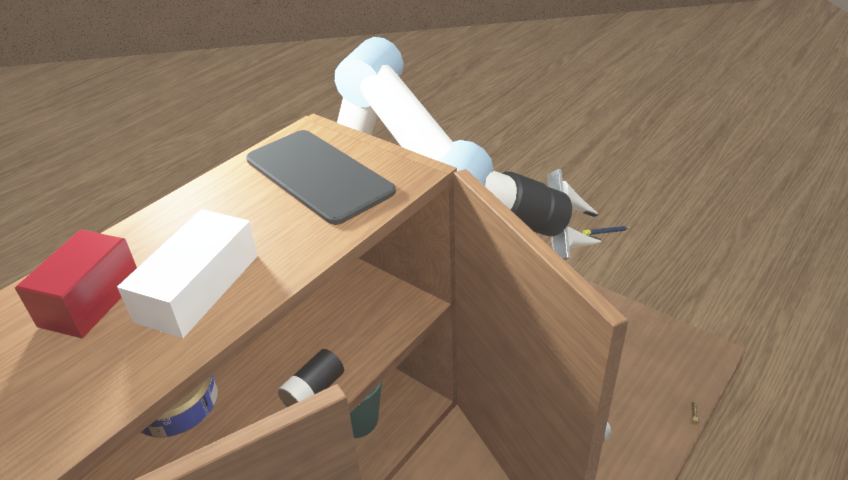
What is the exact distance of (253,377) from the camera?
704mm

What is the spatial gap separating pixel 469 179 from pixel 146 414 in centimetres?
35.0

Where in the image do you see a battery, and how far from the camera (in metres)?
(311, 378), 0.660 metres

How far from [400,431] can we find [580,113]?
7.789 ft

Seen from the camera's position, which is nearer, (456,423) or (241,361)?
(241,361)

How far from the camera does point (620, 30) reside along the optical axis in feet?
12.010

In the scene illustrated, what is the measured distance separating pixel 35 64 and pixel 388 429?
3614 millimetres

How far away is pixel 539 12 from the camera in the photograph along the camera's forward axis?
12.456 ft

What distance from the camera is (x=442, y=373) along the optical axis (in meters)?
0.865

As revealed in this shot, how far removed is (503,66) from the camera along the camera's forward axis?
3.374m

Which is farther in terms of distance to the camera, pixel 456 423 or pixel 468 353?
pixel 456 423

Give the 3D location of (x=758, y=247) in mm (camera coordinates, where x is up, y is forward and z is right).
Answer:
(-25, 2238, 1094)

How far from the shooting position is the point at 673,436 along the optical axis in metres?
0.849

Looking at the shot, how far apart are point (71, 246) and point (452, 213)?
348mm

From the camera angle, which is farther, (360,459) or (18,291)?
(360,459)

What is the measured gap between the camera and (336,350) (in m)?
0.728

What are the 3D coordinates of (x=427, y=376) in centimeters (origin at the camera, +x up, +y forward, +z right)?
(-17.8, 89.2, 0.5)

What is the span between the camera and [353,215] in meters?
0.614
